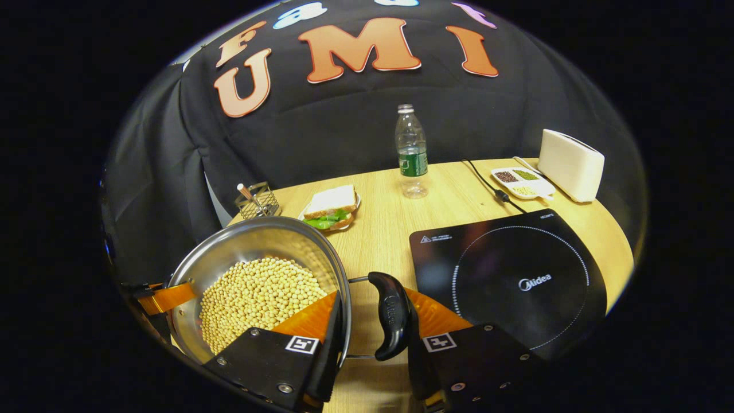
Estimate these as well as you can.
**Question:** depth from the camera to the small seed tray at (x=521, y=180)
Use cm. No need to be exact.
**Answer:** 34cm

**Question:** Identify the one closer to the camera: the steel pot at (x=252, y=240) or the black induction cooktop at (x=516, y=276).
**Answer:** the black induction cooktop

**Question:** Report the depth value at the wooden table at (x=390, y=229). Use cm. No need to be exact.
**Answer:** 34cm

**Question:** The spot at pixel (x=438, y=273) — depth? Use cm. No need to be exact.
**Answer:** 18cm

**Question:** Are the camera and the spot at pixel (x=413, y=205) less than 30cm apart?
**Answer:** no

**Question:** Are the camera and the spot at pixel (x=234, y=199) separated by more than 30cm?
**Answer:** yes

